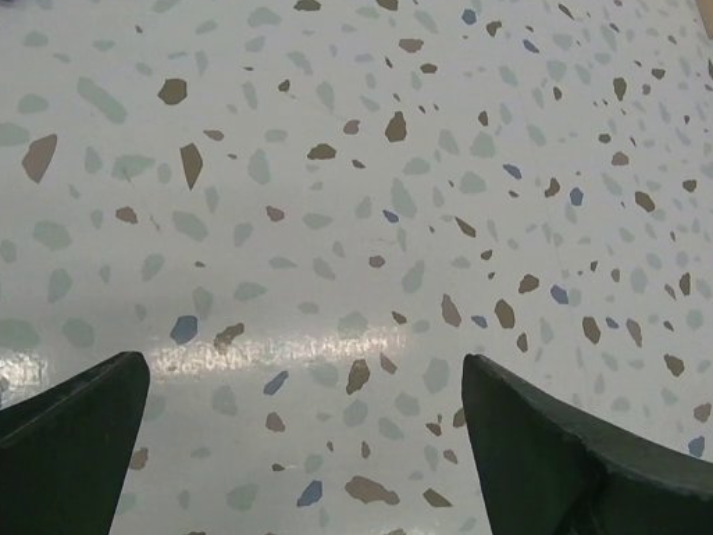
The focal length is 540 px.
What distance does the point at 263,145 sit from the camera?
12.30 inches

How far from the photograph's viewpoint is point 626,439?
8.9cm

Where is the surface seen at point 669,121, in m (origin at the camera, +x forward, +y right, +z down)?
(0.475, 0.268, -0.125)

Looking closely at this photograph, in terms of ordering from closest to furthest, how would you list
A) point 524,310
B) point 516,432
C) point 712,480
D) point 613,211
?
1. point 712,480
2. point 516,432
3. point 524,310
4. point 613,211

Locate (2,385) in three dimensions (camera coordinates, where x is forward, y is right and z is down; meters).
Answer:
(0.228, -0.155, 0.052)

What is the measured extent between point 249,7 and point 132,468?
0.274m

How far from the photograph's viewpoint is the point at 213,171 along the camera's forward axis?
11.64 inches

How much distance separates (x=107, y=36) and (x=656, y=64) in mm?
454

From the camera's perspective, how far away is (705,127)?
494mm

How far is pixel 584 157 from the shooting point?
41.9cm

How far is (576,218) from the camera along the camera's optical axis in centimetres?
39.7

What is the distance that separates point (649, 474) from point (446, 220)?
285 mm

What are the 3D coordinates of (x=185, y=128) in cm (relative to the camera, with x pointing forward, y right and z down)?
(29.6, -9.5, -7.7)

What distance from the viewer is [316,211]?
314 millimetres

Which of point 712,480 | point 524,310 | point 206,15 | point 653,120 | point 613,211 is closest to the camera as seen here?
point 712,480

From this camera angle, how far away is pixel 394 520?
0.281 metres

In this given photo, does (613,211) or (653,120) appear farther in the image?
(653,120)

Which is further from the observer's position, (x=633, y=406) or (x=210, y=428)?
(x=633, y=406)

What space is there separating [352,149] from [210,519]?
0.220m

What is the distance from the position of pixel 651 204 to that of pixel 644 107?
0.092 m

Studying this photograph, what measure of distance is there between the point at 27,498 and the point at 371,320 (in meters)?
0.231

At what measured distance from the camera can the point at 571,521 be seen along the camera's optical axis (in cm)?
8.4

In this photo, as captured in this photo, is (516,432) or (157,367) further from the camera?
(157,367)
